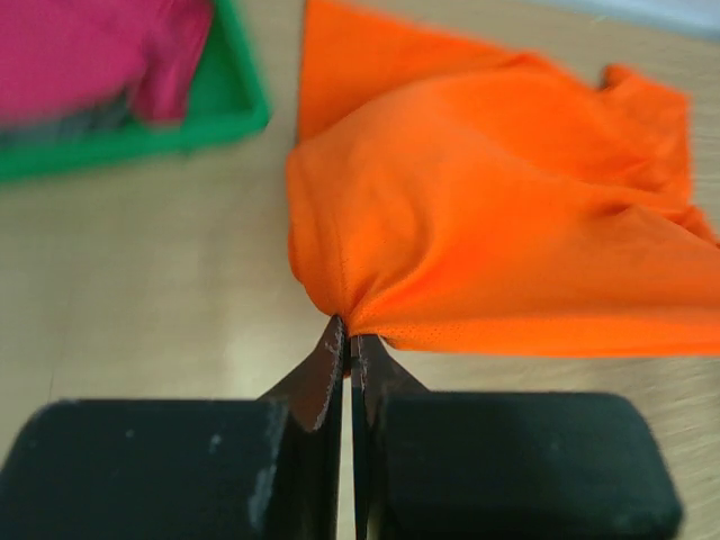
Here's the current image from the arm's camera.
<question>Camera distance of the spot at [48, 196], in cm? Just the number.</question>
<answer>29.8</answer>
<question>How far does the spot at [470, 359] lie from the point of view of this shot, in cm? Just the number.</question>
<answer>39.8</answer>
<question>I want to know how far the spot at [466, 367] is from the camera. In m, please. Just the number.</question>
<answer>0.394</answer>
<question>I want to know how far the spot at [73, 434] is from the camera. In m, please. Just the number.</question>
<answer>0.032</answer>
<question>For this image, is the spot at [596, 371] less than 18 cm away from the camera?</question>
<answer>nope</answer>
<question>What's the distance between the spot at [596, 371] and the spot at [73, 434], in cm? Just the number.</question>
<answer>50.1</answer>
